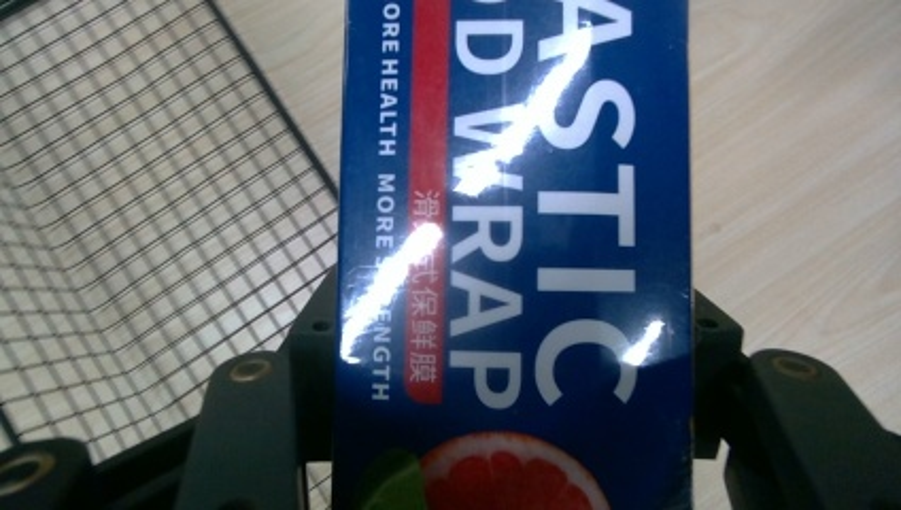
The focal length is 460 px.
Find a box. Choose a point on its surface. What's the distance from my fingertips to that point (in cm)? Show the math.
Where the fingertips would meet: pixel (492, 281), depth ≈ 11.2 cm
Box: pixel (515, 241), depth ≈ 6.2 cm
Forward = object depth − fingertip depth = 6.2 − 11.2 = -5.0 cm
Right of the fingertips ≈ -0.2 cm
Down from the fingertips ≈ -0.8 cm
Straight-line distance = √(forward² + right² + down²) = √((-5.0)² + (-0.2)² + (-0.8)²) = 5.1 cm
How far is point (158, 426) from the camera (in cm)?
23.4
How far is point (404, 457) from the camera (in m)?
0.060
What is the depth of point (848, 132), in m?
0.263
